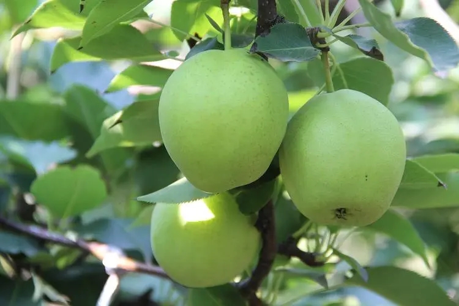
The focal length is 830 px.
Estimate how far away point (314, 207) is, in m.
0.427
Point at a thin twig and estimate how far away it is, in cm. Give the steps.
Position in the image: (298, 253)
Endpoints: (281, 243), (322, 265)
Apparent size = √((322 - 281)² + (265 - 243)²) = 47 px
Real size ≈ 3.1 cm
Depth = focal length · real size / apparent size = 830 · 3.1 / 47 = 54.7 cm
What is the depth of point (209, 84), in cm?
40.4
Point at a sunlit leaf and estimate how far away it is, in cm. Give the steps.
Position in the image: (175, 193)
Endpoints: (137, 198), (211, 193)
Apparent size = √((211 - 137)² + (198 - 193)²) = 74 px
Real size ≈ 4.3 cm
Depth = focal length · real size / apparent size = 830 · 4.3 / 74 = 48.2 cm
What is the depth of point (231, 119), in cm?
40.0
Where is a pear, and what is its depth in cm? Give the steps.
Position in the image: (223, 117)
Endpoints: (210, 192), (235, 49)
Apparent size = √((235 - 210)² + (192 - 49)²) = 145 px
Real size ≈ 7.2 cm
Depth = focal length · real size / apparent size = 830 · 7.2 / 145 = 41.2 cm
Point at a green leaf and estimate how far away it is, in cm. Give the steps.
Position in the image: (101, 50)
Endpoints: (52, 52), (150, 44)
Apparent size = √((150 - 52)² + (52 - 44)²) = 98 px
Real size ≈ 6.1 cm
Depth = focal length · real size / apparent size = 830 · 6.1 / 98 = 51.7 cm
